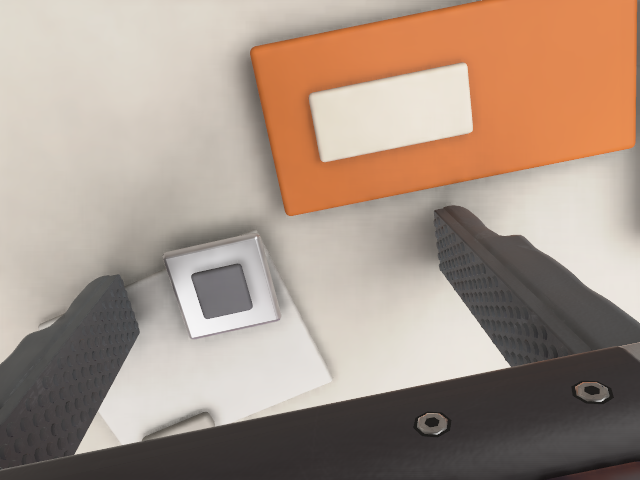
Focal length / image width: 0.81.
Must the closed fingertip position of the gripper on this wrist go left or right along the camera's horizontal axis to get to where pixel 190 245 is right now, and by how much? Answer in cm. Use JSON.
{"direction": "left", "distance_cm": 3.4}

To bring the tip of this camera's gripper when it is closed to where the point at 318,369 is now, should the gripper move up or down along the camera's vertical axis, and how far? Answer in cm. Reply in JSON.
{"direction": "down", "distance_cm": 3.9}

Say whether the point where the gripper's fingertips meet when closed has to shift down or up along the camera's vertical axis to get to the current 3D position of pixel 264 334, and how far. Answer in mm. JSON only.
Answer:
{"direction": "down", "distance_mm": 24}

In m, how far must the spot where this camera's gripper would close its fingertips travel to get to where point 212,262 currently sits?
0.025

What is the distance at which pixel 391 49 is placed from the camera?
0.521 feet

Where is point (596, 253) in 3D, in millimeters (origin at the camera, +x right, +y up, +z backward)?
(105, -5, -197)

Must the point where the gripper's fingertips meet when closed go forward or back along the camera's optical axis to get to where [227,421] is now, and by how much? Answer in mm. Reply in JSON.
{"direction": "forward", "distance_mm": 24}

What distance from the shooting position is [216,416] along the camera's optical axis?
20.8 centimetres

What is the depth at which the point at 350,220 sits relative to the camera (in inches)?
7.38

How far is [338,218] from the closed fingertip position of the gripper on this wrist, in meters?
0.028

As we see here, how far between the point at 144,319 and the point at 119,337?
24 mm

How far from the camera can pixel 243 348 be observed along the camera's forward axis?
7.82 inches

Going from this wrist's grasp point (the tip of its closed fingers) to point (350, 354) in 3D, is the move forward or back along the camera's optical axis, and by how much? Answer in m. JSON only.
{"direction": "forward", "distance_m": 0.021}

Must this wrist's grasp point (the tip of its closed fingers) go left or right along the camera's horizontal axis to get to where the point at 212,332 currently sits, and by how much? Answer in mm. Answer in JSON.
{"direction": "left", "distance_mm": 26}

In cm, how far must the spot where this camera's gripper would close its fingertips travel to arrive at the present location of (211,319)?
3.1

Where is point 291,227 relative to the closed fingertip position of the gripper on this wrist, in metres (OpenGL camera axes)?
(0.003, 0.016, -0.002)

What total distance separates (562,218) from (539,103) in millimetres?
48

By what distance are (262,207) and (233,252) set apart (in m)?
0.019

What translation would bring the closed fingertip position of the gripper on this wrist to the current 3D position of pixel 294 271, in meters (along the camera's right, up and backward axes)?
(0.004, 0.000, -0.008)

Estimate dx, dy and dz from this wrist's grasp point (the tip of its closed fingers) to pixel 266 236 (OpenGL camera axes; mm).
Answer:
(-6, 13, -3)
